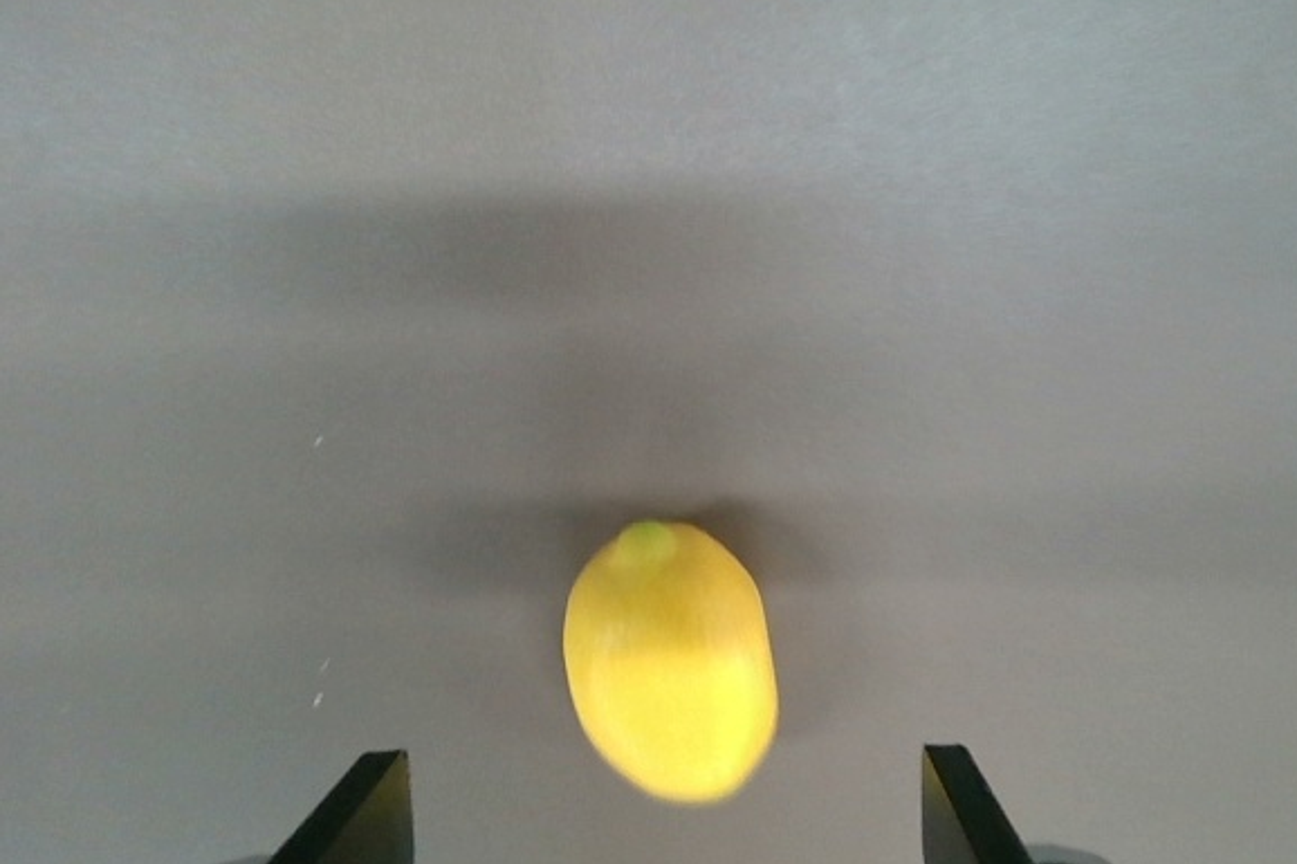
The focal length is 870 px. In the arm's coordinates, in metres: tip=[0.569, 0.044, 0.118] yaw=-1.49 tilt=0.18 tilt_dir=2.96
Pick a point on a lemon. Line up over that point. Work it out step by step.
Lemon: at (669, 660)
Where the gripper would land: (697, 560)
Gap right in the image ≈ -0.007 m
Gap up in the image ≈ -0.022 m
Image right, in the arm's axes = (cos(yaw), sin(yaw)) = (cos(-1.49), sin(-1.49)) = (0.081, -0.997)
Image up, in the arm's axes = (-sin(yaw), cos(yaw)) = (0.997, 0.081)
Move = gap right * image right + gap up * image up = -0.007 * (0.081, -0.997) + (-0.022) * (0.997, 0.081) = (-0.023, 0.005) m
New position = tip + move = (0.569, 0.044) + (-0.023, 0.005) = (0.546, 0.049) m
Distance to move = sqrt((-0.023)^2 + 0.005^2) = 0.024 m
Lined up before the move (within 0.02 m)? 0.024 >= 0.02, so no
